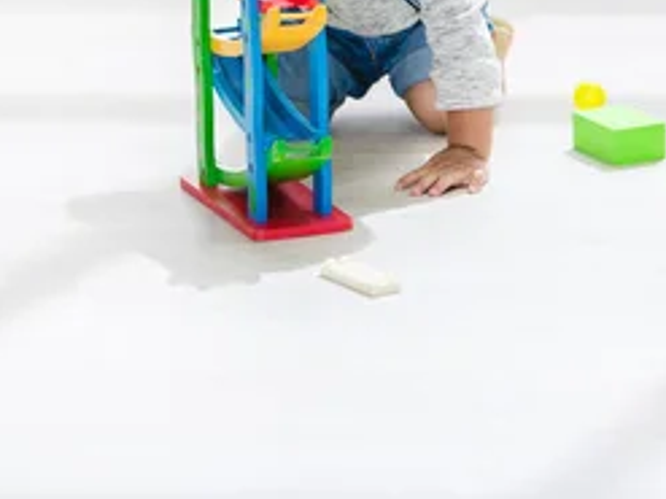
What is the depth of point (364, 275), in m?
2.80
